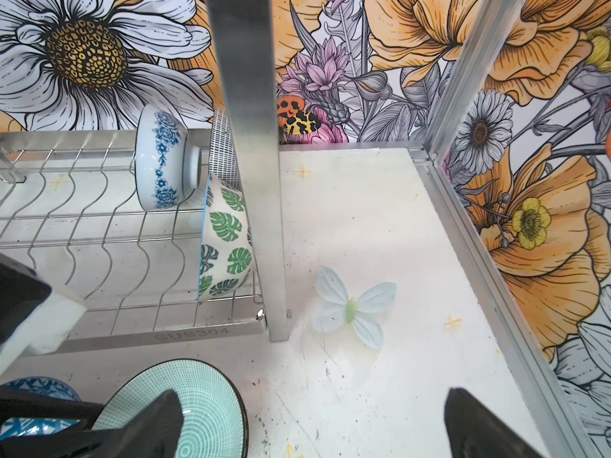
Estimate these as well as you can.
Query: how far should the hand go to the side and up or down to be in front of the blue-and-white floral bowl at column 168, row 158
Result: left by 154 millimetres, up by 36 millimetres
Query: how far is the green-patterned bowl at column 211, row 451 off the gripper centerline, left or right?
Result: left by 81 millimetres
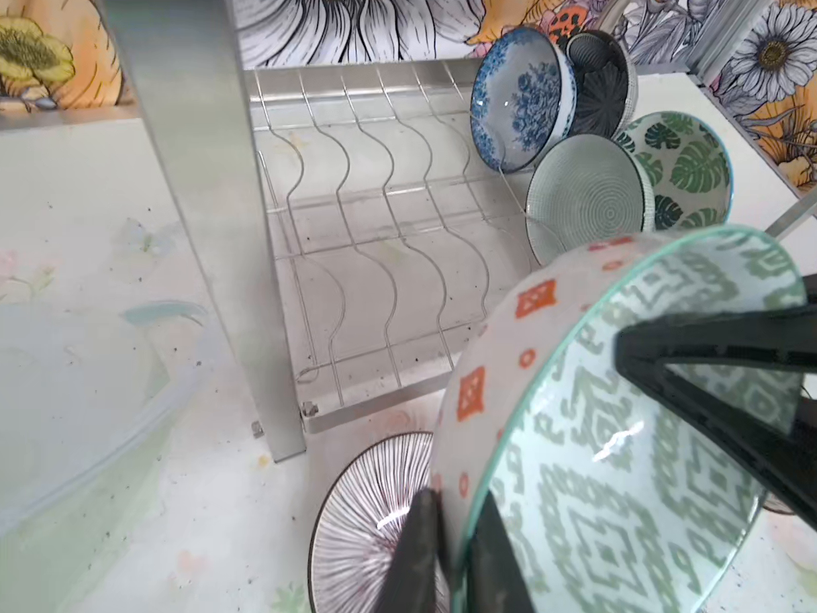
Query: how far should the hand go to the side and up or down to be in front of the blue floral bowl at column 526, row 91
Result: right by 77 millimetres, up by 27 millimetres
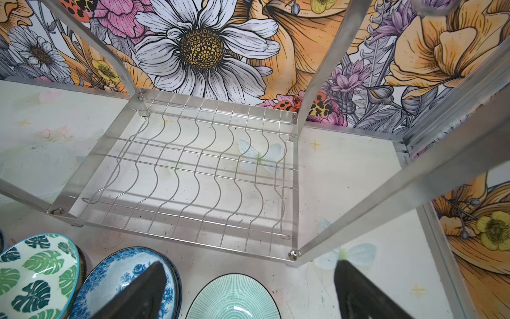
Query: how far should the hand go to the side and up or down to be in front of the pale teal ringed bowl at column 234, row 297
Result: left by 18 millimetres, down by 156 millimetres
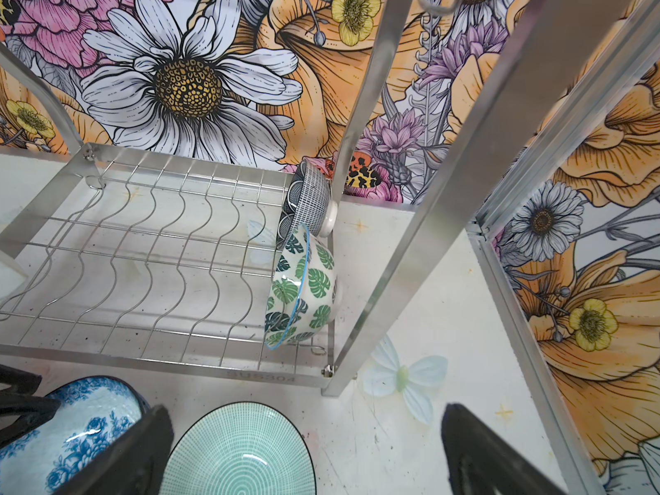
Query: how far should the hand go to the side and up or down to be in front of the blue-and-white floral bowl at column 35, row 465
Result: left by 213 millimetres, down by 144 millimetres
